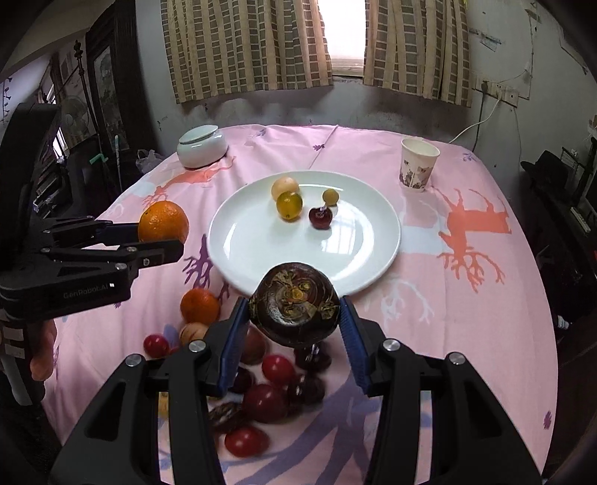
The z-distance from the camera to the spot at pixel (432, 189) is 37 cm.
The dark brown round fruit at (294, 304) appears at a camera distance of 11 cm.
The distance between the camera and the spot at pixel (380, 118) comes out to 91 cm.
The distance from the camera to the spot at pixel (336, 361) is 20 cm.
